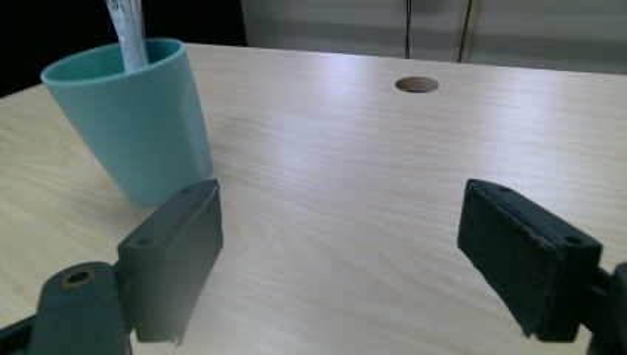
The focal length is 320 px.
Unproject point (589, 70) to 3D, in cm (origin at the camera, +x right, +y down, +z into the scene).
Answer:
(99.3, -38.4, 114.7)

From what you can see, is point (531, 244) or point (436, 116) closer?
point (531, 244)

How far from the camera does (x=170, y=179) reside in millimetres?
230

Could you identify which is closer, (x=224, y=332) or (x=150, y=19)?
(x=224, y=332)

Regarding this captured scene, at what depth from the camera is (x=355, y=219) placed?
0.211 metres

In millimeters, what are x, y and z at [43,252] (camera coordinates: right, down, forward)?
(-181, 50, 214)

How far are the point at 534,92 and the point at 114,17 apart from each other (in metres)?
0.380

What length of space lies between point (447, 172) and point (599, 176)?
0.102 metres

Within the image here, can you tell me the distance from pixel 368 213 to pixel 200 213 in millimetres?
148

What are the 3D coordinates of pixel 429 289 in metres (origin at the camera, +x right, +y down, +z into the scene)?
(0.060, 0.058, 0.166)

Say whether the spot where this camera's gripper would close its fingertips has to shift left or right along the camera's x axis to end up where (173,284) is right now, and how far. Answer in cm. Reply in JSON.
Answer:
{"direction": "left", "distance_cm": 3.8}

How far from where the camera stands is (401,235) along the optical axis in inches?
7.70

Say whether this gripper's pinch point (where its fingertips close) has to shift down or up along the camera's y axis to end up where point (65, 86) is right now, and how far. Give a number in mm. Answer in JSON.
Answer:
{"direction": "up", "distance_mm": 56}

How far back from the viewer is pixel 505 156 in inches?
9.88

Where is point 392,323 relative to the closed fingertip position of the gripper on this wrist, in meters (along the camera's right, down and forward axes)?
(0.029, 0.064, 0.041)

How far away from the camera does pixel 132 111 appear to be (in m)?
0.190

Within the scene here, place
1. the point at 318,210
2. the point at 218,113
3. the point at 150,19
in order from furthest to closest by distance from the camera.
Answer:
1. the point at 150,19
2. the point at 218,113
3. the point at 318,210

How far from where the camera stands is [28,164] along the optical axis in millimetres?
309

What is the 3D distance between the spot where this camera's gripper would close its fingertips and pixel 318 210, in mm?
110

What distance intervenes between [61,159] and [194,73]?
226 millimetres

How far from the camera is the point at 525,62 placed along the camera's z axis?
1223 millimetres

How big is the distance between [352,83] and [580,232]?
0.350 meters

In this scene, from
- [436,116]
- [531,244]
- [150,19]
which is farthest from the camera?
[150,19]

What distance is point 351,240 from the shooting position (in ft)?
0.645

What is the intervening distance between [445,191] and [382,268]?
0.082 meters

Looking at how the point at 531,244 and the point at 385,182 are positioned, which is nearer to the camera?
the point at 531,244

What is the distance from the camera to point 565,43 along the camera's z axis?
1136mm
